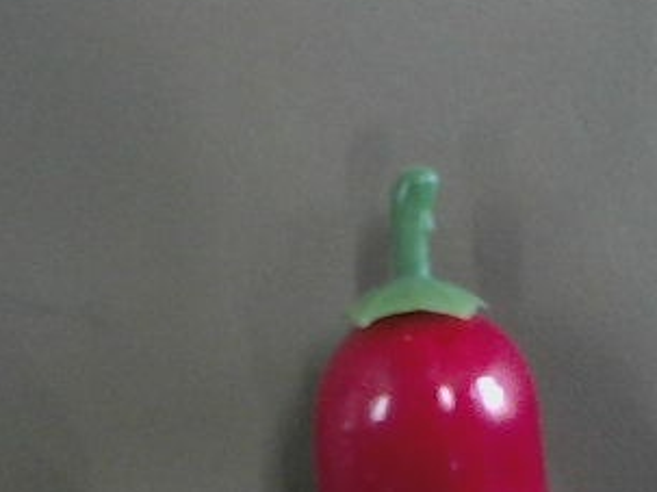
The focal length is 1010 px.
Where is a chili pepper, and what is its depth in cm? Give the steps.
Pixel: (430, 436)
Edges: (315, 426), (537, 399)
Apparent size = sqrt((537 - 315)^2 + (426 - 399)^2) = 224 px
Real size ≈ 3.1 cm
Depth = focal length * real size / apparent size = 1010 * 3.1 / 224 = 14.0 cm
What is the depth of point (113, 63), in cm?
16.0
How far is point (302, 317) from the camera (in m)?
0.160
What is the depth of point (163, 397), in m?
0.160
